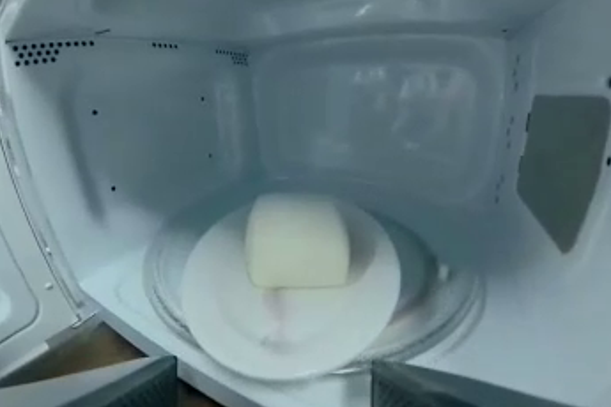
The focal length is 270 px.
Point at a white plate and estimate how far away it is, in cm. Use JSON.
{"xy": [289, 294], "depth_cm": 14.7}
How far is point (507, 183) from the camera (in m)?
0.191
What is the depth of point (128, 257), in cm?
20.9
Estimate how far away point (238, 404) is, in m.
0.114
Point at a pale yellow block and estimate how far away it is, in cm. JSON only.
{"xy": [300, 243], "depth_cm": 14.5}
